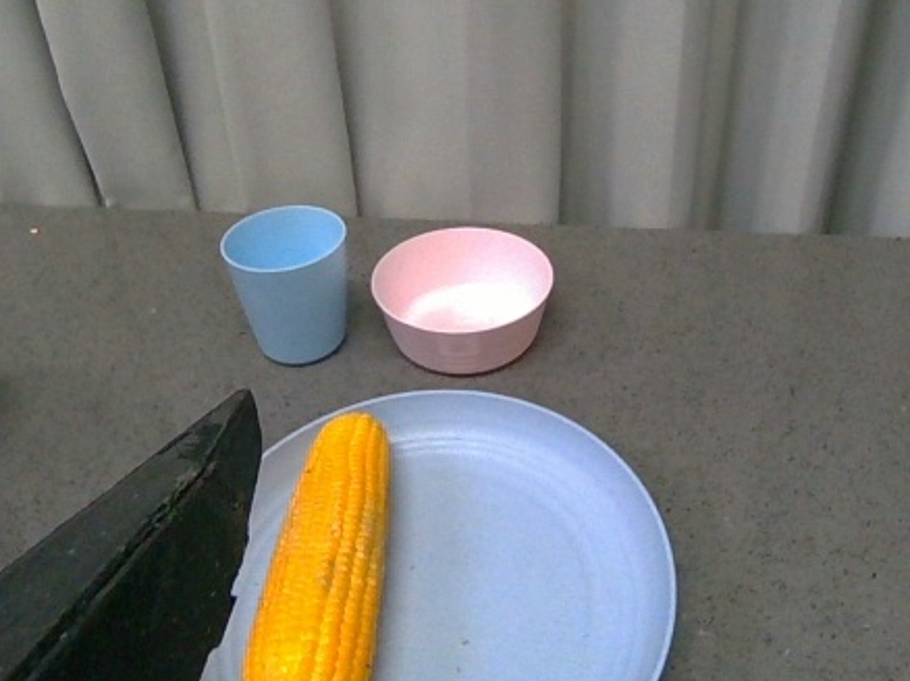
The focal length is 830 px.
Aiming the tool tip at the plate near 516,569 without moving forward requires 0.009 metres to the left and 0.271 metres down.
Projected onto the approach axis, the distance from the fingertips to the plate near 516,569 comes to 0.183 metres.
